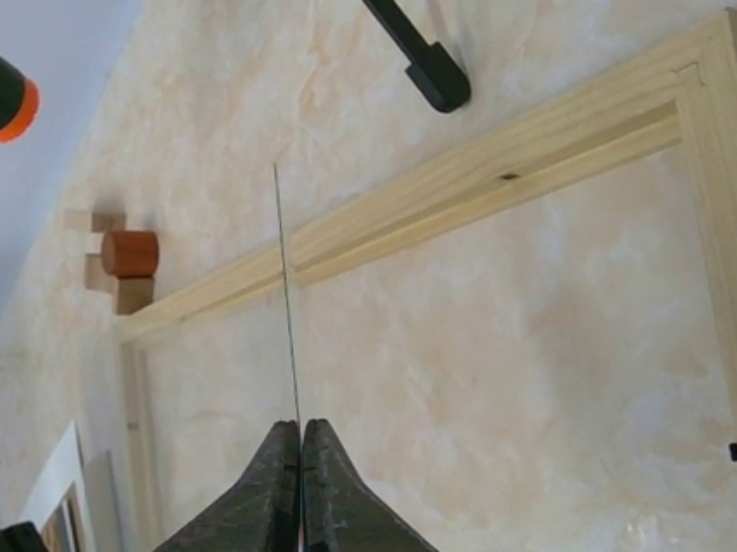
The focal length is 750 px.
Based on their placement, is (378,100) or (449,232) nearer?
(449,232)

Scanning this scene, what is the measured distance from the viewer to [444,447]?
26.8 centimetres

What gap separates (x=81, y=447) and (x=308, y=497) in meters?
0.598

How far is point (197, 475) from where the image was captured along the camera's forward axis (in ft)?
1.430

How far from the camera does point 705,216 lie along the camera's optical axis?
179 mm

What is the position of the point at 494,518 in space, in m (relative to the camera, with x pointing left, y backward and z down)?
(-0.042, -0.248, 0.082)

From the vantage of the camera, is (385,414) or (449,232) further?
(385,414)

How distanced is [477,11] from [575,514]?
16.5 cm

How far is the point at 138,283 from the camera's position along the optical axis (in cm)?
48.4

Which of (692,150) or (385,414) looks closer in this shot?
(692,150)

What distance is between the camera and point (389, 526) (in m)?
0.090

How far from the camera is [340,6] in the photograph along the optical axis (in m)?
0.320

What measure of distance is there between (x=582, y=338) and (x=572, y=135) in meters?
0.058

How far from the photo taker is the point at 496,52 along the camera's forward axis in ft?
0.822

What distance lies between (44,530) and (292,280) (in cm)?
56.3

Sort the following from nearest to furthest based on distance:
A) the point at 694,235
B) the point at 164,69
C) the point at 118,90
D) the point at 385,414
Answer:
the point at 694,235
the point at 385,414
the point at 164,69
the point at 118,90

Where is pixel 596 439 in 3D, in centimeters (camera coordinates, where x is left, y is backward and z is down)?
(-6.6, -21.7, 4.7)

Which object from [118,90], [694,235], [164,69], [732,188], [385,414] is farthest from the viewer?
[118,90]

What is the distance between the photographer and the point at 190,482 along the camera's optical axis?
17.54 inches

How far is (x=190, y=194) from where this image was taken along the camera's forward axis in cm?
44.3

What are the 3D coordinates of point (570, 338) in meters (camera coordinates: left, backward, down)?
(-0.060, -0.225, 0.019)

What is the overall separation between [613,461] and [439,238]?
9.9cm

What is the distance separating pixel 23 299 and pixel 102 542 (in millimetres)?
337
